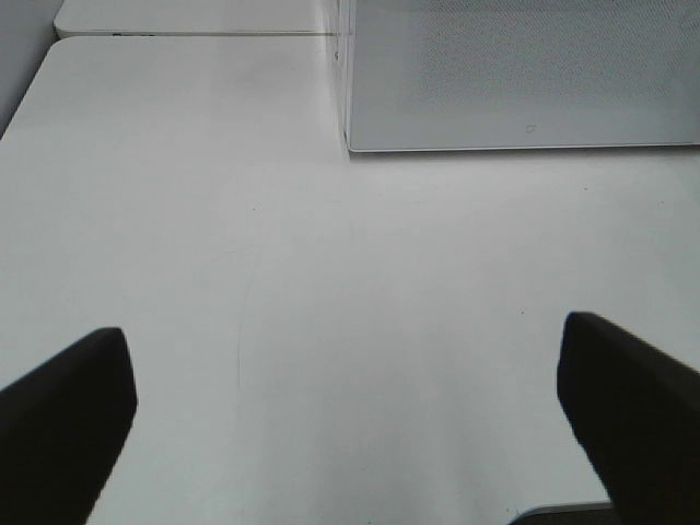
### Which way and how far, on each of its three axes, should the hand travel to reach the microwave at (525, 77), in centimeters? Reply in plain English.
The move that takes the tool tip to the microwave at (525, 77), in its own frame, is 16.4 cm right, 3.5 cm up and 39.9 cm forward.

